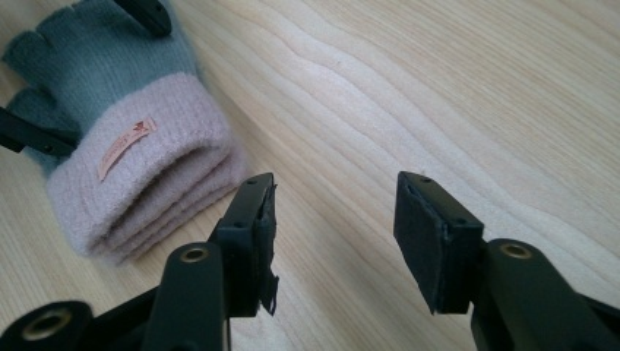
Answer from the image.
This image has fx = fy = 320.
Tell me how far into the scene pixel <376, 84> sits, measured from the camera. Give it in millimetres. A rough figure will do.
Depth: 168 millimeters.

Give me the depth of the pink cuffs seen at <142, 182>. Give it in millimetres. A rough figure will do.
It's roughly 121 millimeters from the lens.

Does pixel <439, 261> appear deeper in the image than pixel <397, 54>? Answer yes or no.
no

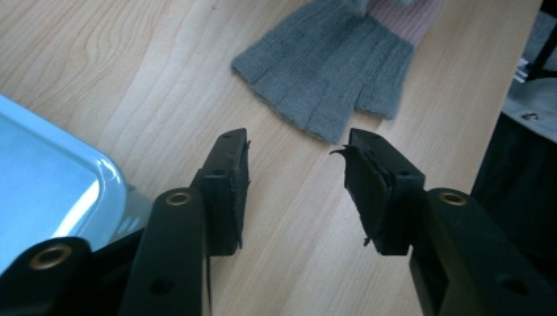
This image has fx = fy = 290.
Tell me how far into the scene the flat glove seen at <329, 73> sits, measured from the camera. Give it in millimetres. A rough figure will do.
Depth: 204 millimeters.

Give me the depth of pixel <375, 192>. Give it in millimetres. A rough figure will do.
It's roughly 87 millimeters from the lens.

Does pixel <226, 196> appear deeper in the image than pixel <143, 12>? Answer yes or no.
no

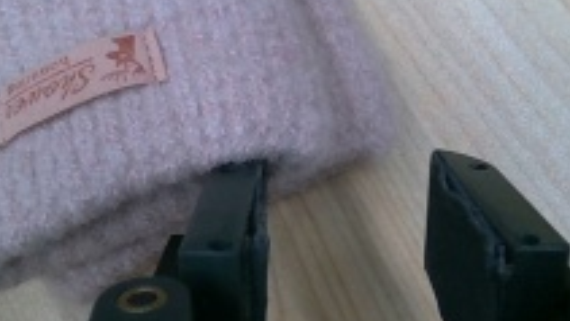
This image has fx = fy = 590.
Tell me how far into the scene the pink cuff seen at <104, 160> sits, measured from the camera. Give it in millimetres. A rough figure will do.
Depth: 96 millimeters.

Give me the depth of pixel <217, 28>. Give it in millimetres. A rough figure will do.
It's roughly 106 millimeters from the lens.

Does pixel <198, 33> appear deeper in the image than pixel <538, 308>? Answer yes or no.
yes

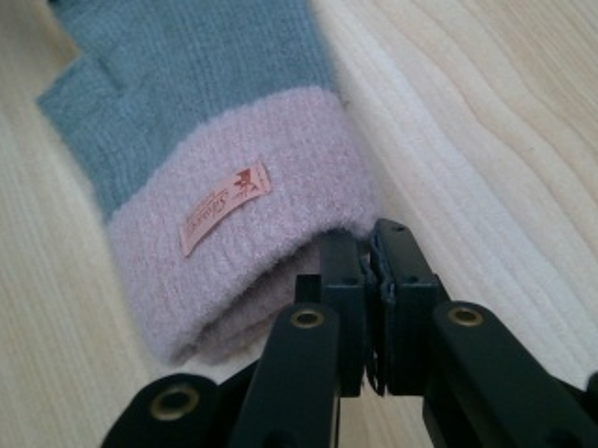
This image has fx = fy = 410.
Tell me how far into the scene pixel <36, 122> sits, measured from the camera. Give it in millimetres. A rough figure will do.
Depth: 176 millimeters.

Give me the depth of pixel <512, 320>. Give it in millimetres. A rough figure will do.
It's roughly 144 millimeters from the lens.

Does pixel <137, 344> appear deeper in the image than pixel <344, 21>? Answer yes or no.
no

